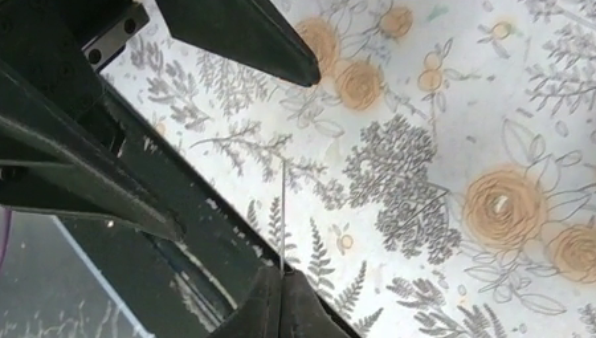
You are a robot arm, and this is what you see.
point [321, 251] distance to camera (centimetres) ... 34.5
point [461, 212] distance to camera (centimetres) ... 29.8
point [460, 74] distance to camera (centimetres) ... 30.0
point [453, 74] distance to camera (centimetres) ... 30.2
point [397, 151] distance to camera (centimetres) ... 31.9
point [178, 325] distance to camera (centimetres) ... 40.4
